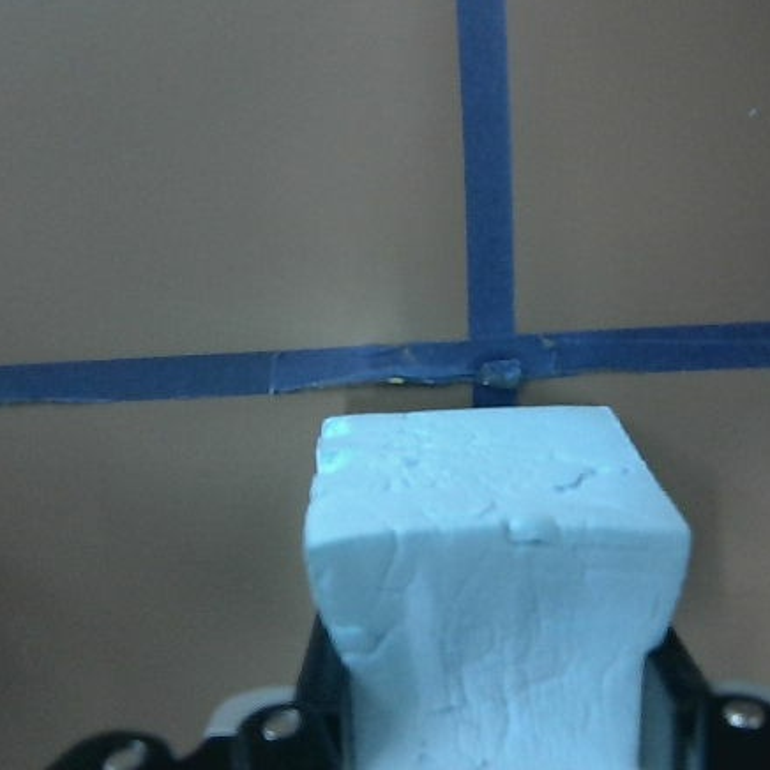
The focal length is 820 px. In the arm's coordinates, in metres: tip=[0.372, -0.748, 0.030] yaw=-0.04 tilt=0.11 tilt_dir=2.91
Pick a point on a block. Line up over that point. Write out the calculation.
Block: at (498, 550)
Where the gripper would land: (488, 647)
Gap right in the picture ≈ 0.004 m
Gap up in the picture ≈ 0.031 m
Picture right, in the arm's axes = (cos(yaw), sin(yaw)) = (cos(-0.04), sin(-0.04)) = (0.999, -0.040)
Picture up, in the arm's axes = (-sin(yaw), cos(yaw)) = (0.040, 0.999)
Move = gap right × picture right + gap up × picture up = 0.004 × (0.999, -0.040) + 0.031 × (0.040, 0.999) = (0.005, 0.031) m
Target = tip + move = (0.372, -0.748) + (0.005, 0.031) = (0.377, -0.717) m
Distance to move = √(0.005² + 0.031²) = 0.031 m
Already lined up (within 0.02 m)? 0.031 ≥ 0.02, so no
